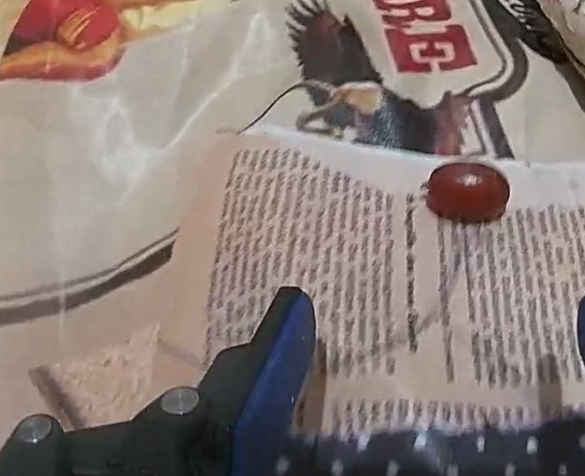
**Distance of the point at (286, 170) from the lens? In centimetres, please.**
Approximately 19.2 centimetres

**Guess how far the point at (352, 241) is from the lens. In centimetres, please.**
Approximately 17.6 centimetres

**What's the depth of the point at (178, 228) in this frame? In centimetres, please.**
Approximately 19.8 centimetres

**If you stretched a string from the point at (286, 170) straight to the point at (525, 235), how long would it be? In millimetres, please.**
Approximately 88 millimetres

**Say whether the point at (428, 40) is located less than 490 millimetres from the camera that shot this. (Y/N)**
Y

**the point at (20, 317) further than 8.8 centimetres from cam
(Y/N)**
Y

